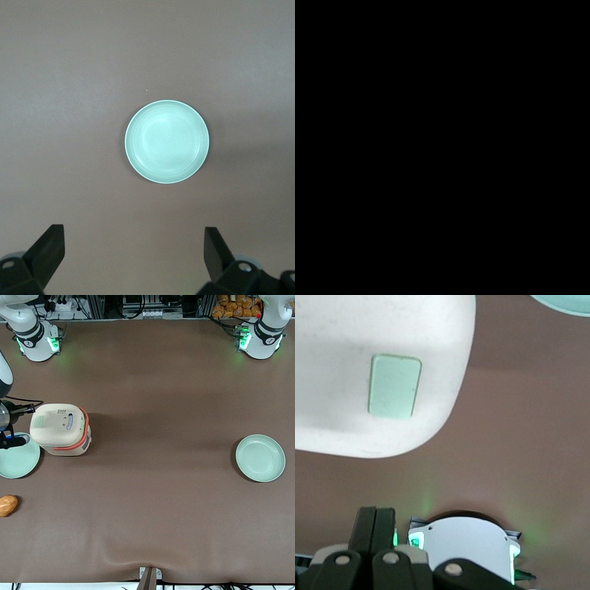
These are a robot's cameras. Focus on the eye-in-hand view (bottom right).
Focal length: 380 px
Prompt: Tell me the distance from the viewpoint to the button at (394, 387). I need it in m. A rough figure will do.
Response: about 0.21 m

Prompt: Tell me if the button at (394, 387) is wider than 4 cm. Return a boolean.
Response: false

